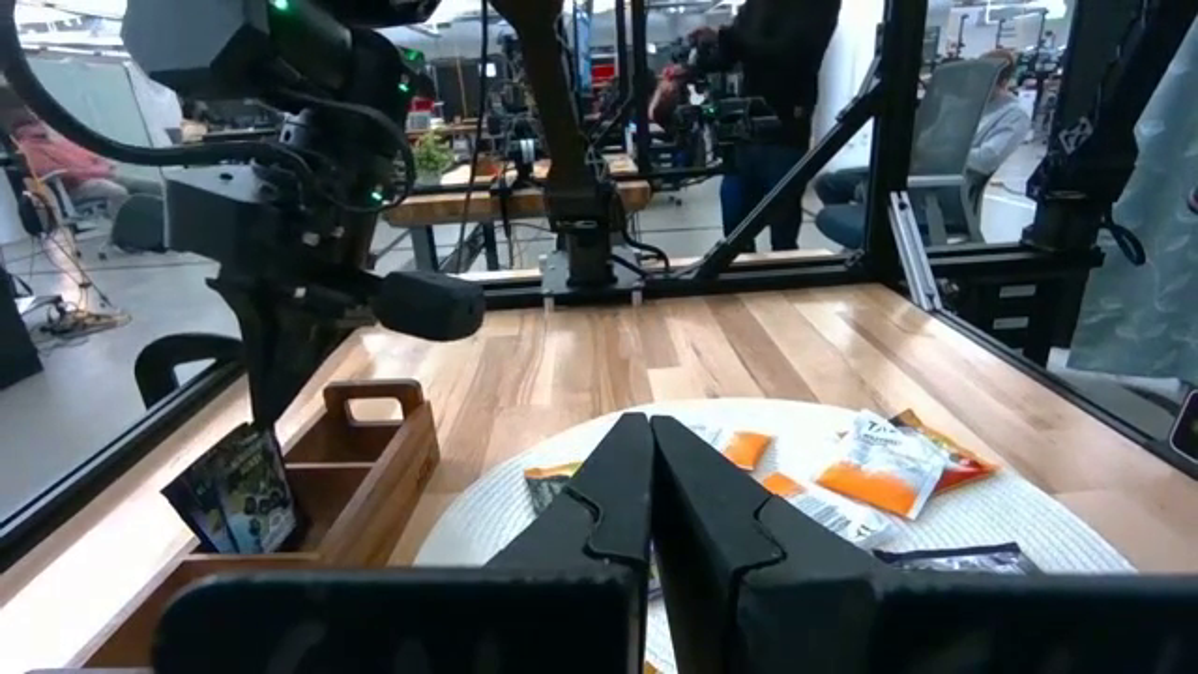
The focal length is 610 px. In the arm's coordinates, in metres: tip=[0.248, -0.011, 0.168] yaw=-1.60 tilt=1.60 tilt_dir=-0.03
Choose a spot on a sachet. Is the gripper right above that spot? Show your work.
Sachet: pixel (236, 491)
Going straight down, the gripper lands: below the image
Gap right in the image: about -0.217 m
Gap up in the image: about 0.184 m
Image right, in the arm's axes = (cos(yaw), sin(yaw)) = (cos(-1.60), sin(-1.60)) = (-0.029, -1.000)
Image up, in the arm's axes = (-sin(yaw), cos(yaw)) = (1.000, -0.029)
Move = gap right * image right + gap up * image up = -0.217 * (-0.029, -1.000) + 0.184 * (1.000, -0.029) = (0.190, 0.212) m
Goal = tip + move = (0.248, -0.011) + (0.190, 0.212) = (0.438, 0.201) m
Length of the move = sqrt(0.190^2 + 0.212^2) = 0.285 m
Lined up (within 0.02 m)? 0.285 >= 0.02, so no
